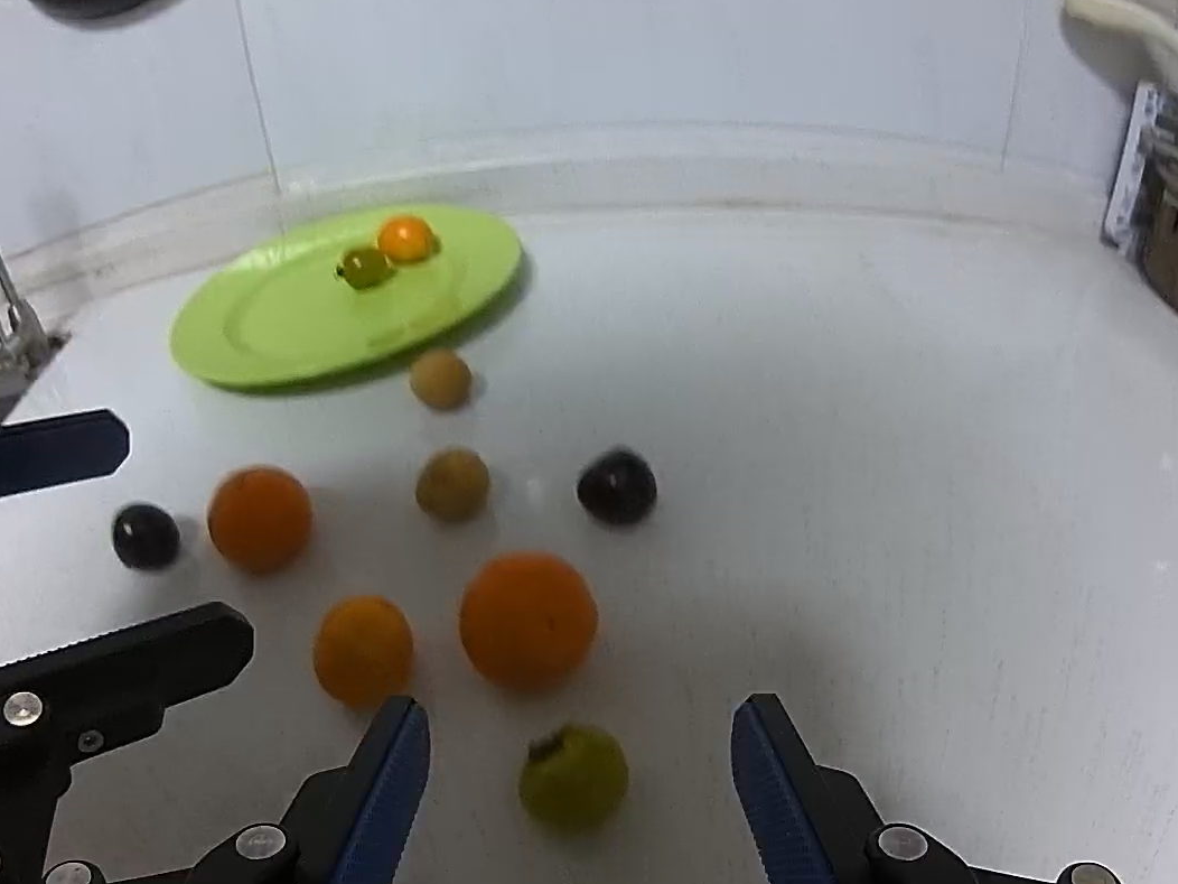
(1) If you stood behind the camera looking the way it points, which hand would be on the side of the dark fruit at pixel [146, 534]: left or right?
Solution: left
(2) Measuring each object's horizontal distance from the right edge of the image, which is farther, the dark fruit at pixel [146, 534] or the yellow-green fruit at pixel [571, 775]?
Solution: the dark fruit
